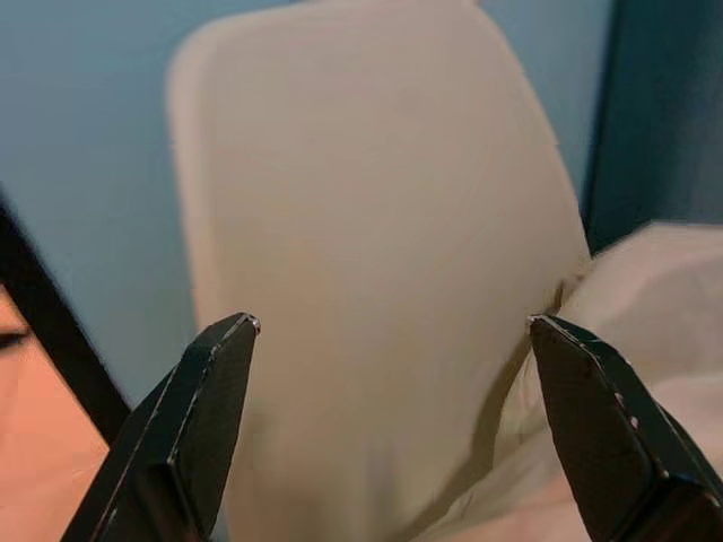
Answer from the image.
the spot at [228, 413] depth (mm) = 91
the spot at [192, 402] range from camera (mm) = 75
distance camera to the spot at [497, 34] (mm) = 335
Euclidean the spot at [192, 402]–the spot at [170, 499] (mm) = 15
